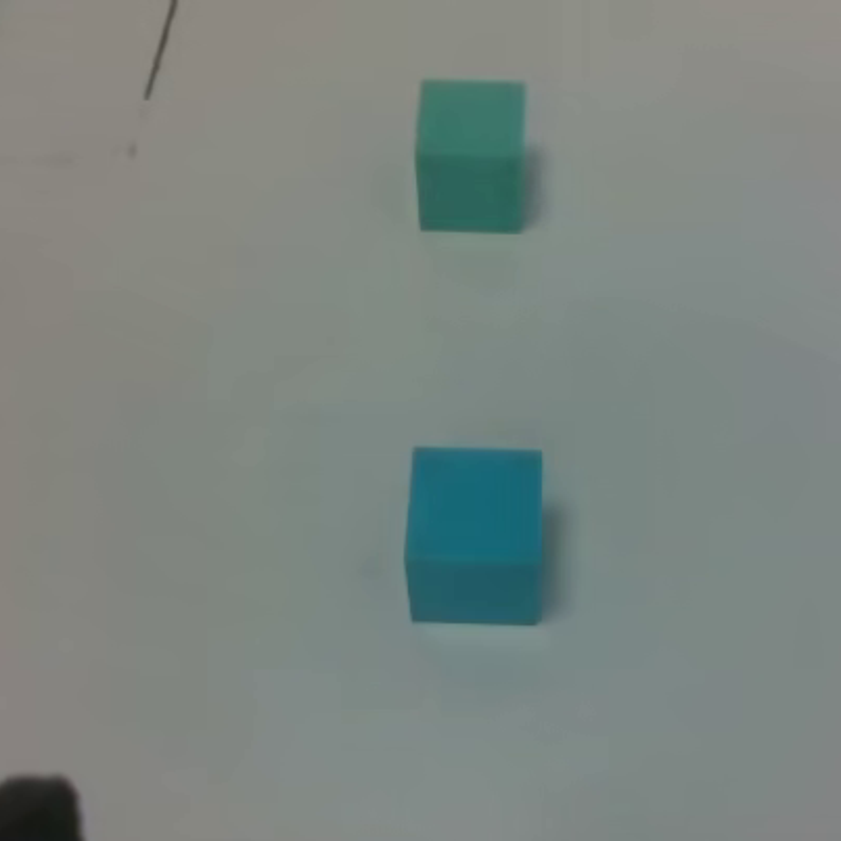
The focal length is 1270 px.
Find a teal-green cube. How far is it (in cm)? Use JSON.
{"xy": [471, 120], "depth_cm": 48.4}
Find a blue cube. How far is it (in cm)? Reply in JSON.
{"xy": [471, 534], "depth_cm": 37.5}
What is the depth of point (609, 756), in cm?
37.8
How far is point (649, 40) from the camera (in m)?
0.580
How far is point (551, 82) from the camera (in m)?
0.562
